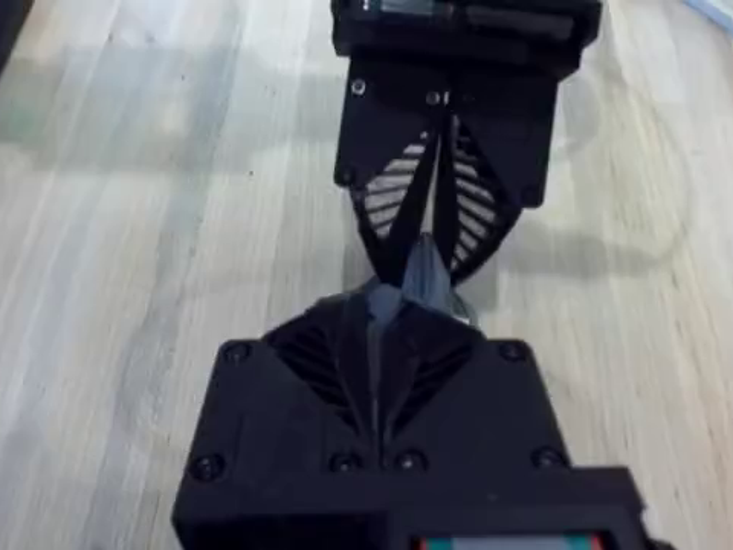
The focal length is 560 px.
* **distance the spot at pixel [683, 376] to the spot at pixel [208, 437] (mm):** 279
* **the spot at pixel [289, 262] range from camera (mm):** 323
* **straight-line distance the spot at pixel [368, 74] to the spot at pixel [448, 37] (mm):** 35
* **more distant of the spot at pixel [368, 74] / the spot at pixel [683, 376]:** spot at pixel [683, 376]
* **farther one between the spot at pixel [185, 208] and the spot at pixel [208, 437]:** spot at pixel [185, 208]
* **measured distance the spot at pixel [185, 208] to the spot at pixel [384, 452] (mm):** 257
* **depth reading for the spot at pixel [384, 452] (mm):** 117
